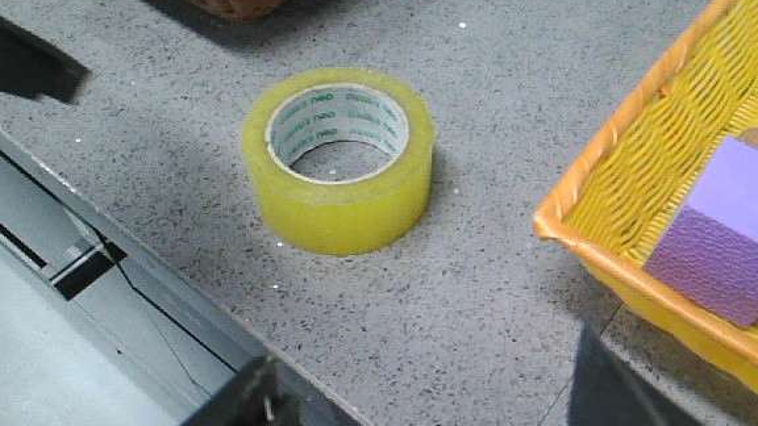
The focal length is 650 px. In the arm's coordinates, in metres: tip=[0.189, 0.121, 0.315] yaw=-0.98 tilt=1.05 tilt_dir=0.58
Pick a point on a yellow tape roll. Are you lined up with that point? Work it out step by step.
Yellow tape roll: pixel (317, 108)
Going straight down, the gripper lands: below the picture
Offset right in the picture ≈ -0.063 m
Offset up in the picture ≈ 0.265 m
Picture right, in the arm's axes = (cos(yaw), sin(yaw)) = (cos(-0.98), sin(-0.98)) = (0.557, -0.830)
Picture up, in the arm's axes = (-sin(yaw), cos(yaw)) = (0.830, 0.557)
Move = offset right × picture right + offset up × picture up = -0.063 × (0.557, -0.830) + 0.265 × (0.830, 0.557) = (0.185, 0.200) m
New position = tip + move = (0.189, 0.121) + (0.185, 0.200) = (0.374, 0.321) m
Length of the move = √(0.185² + 0.200²) = 0.272 m
Lined up (within 0.02 m)? 0.272 ≥ 0.02, so no
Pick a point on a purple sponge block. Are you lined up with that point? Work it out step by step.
Purple sponge block: pixel (741, 239)
Going straight down, the gripper lands: below the picture
Offset right in the picture ≈ 0.148 m
Offset up in the picture ≈ 0.135 m
Picture right, in the arm's axes = (cos(yaw), sin(yaw)) = (cos(-0.98), sin(-0.98)) = (0.557, -0.830)
Picture up, in the arm's axes = (-sin(yaw), cos(yaw)) = (0.830, 0.557)
Move = offset right × picture right + offset up × picture up = 0.148 × (0.557, -0.830) + 0.135 × (0.830, 0.557) = (0.194, -0.048) m
New position = tip + move = (0.189, 0.121) + (0.194, -0.048) = (0.383, 0.073) m
Length of the move = √(0.194² + (-0.048)²) = 0.200 m
Lined up (within 0.02 m)? 0.200 ≥ 0.02, so no
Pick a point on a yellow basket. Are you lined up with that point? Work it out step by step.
Yellow basket: pixel (744, 69)
Going straight down, the gripper lands: below the picture
Offset right in the picture ≈ 0.222 m
Offset up in the picture ≈ 0.313 m
Picture right, in the arm's axes = (cos(yaw), sin(yaw)) = (cos(-0.98), sin(-0.98)) = (0.557, -0.830)
Picture up, in the arm's axes = (-sin(yaw), cos(yaw)) = (0.830, 0.557)
Move = offset right × picture right + offset up × picture up = 0.222 × (0.557, -0.830) + 0.313 × (0.830, 0.557) = (0.383, -0.010) m
New position = tip + move = (0.189, 0.121) + (0.383, -0.010) = (0.572, 0.111) m
Length of the move = √(0.383² + (-0.010)²) = 0.383 m
Lined up (within 0.02 m)? 0.383 ≥ 0.02, so no
